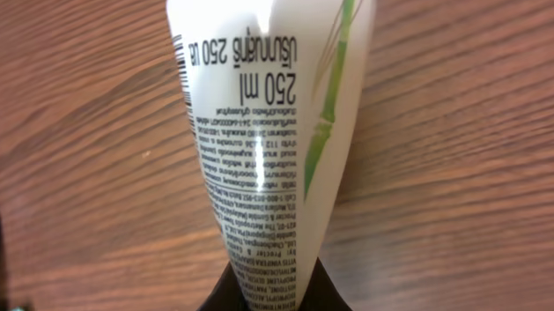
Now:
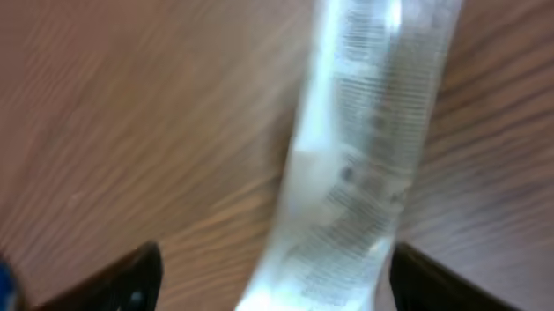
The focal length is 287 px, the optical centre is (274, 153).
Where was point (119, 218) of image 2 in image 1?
[196, 187]
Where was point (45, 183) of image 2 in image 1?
[113, 126]
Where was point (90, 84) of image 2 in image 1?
hidden
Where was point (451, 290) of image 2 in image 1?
on the gripper
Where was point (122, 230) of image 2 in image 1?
[194, 200]
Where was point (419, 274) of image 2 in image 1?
on the gripper
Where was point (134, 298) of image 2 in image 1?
on the gripper
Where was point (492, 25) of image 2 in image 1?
out of view
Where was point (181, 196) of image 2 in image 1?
hidden
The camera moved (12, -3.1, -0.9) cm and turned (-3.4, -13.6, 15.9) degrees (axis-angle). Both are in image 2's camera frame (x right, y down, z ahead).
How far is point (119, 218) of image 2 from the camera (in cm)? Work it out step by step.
Match in image 1: (196, 187)
Lens distortion: small
With the camera's turn undone = (196, 187) rotated by (3.4, 13.6, -15.9) degrees = (275, 179)
Disparity in x = 275 − 119 = 156 px
Pixels from centre = 275 − 274 = 1 px
Depth = (focal length × move right − pixels from centre × move ahead) ÷ disparity = (287 × 12 − 1 × (-0.9)) ÷ 156 = (3444 − (-0.9)) ÷ 156 = 3444.9 ÷ 156 = 22.1 cm
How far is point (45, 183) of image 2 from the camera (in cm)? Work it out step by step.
Match in image 1: (113, 126)
Lens distortion: small
With the camera's turn undone = (113, 126) rotated by (3.4, 13.6, -15.9) degrees = (189, 145)
Disparity in x = 189 − 45 = 144 px
Pixels from centre = 189 − 274 = -85 px
Depth = (focal length × move right − pixels from centre × move ahead) ÷ disparity = (287 × 12 − (-85) × (-0.9)) ÷ 144 = (3444 − 76.5) ÷ 144 = 3367.5 ÷ 144 = 23.4 cm
